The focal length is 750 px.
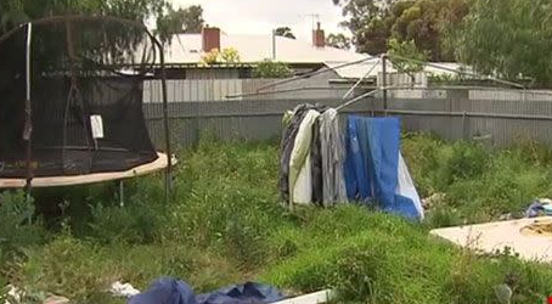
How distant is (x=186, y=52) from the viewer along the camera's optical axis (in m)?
25.0

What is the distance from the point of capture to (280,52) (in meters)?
29.8

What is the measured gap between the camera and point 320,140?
7405 millimetres

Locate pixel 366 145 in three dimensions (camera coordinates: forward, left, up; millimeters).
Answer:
(7656, -916, 67)

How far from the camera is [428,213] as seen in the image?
308 inches

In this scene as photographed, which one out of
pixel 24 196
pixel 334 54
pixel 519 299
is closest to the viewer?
pixel 519 299

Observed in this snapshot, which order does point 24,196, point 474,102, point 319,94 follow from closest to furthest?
1. point 24,196
2. point 474,102
3. point 319,94

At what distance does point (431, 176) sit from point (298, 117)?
3.05 m

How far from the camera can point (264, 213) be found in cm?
740

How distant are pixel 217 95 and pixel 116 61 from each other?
7.03m

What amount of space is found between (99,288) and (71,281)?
0.80 feet

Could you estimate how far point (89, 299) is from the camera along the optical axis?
16.2 feet

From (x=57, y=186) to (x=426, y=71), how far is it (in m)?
15.9

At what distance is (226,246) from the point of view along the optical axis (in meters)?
6.30

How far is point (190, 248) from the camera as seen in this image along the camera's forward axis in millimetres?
6359

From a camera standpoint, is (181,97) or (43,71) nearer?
(43,71)

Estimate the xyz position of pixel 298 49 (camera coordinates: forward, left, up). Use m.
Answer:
(31.50, -0.93, 4.30)

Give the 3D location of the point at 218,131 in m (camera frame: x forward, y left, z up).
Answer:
(13.09, 1.01, 0.35)

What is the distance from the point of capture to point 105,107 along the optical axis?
7.67 m

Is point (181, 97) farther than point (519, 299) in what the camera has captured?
Yes

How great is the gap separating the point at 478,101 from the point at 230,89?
497 centimetres

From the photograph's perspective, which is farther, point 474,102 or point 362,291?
point 474,102

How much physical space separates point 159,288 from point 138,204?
312 centimetres
